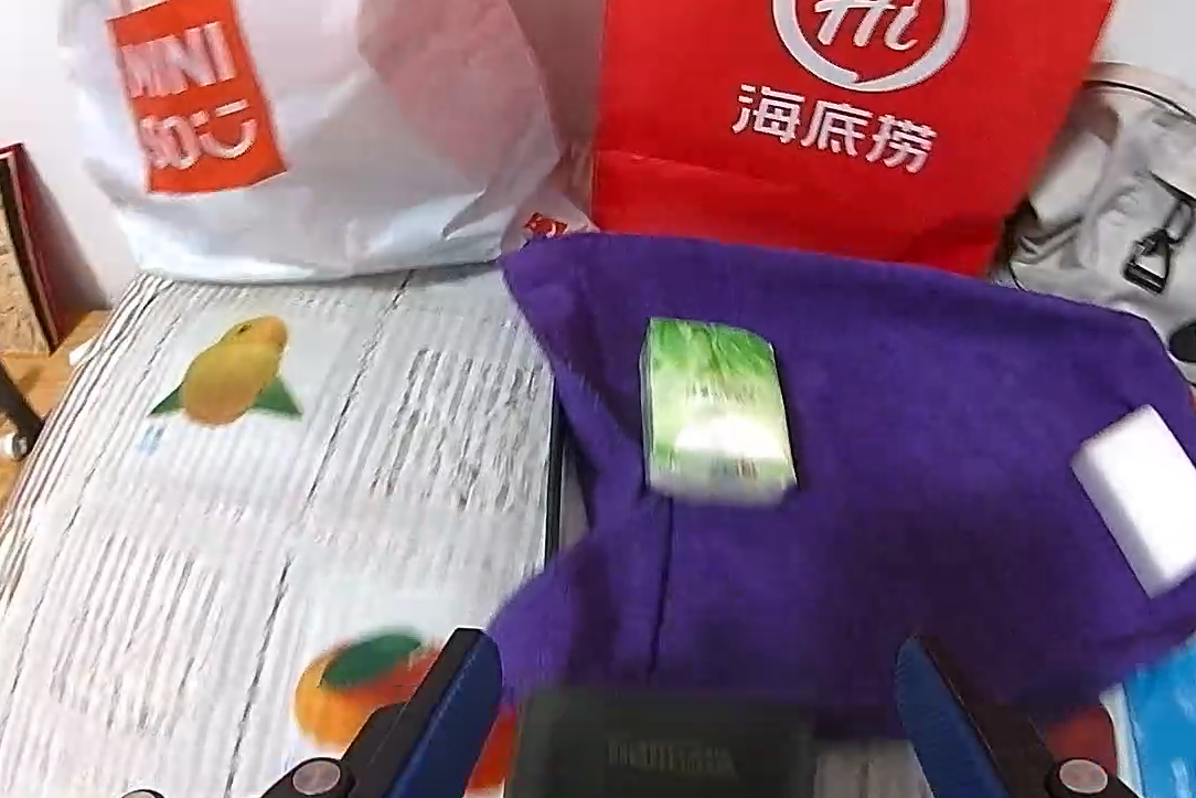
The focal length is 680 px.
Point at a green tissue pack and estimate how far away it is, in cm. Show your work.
Position in the image: (717, 407)
Edges: (642, 414), (786, 409)
Apparent size = √((786 − 642)² + (414 − 409)²) = 144 px
Physical size ≈ 5.7 cm
Depth = focal length × physical size / apparent size = 680 × 5.7 / 144 = 26.9 cm
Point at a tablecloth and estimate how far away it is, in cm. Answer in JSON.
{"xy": [193, 538], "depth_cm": 21.6}
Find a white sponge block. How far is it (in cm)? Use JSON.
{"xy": [1150, 507], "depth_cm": 26.9}
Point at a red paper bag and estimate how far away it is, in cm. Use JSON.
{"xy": [855, 8], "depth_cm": 23.7}
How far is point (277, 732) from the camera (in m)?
0.187
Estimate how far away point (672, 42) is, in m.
0.260
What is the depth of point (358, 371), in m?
0.272
